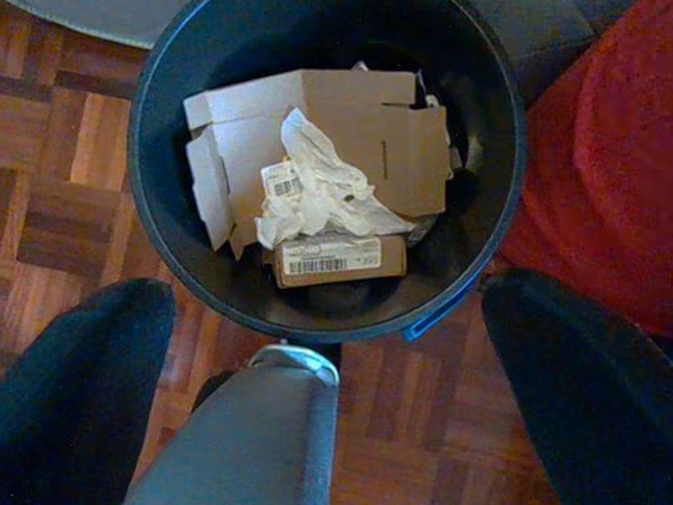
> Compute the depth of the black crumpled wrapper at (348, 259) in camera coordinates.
No black crumpled wrapper in view
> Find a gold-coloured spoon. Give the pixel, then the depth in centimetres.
Not in the image
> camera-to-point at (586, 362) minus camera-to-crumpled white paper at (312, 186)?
-35.6 cm
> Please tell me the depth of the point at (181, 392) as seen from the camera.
64.1 cm
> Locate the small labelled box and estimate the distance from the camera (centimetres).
(337, 259), 42.1 cm
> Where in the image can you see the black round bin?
(187, 49)
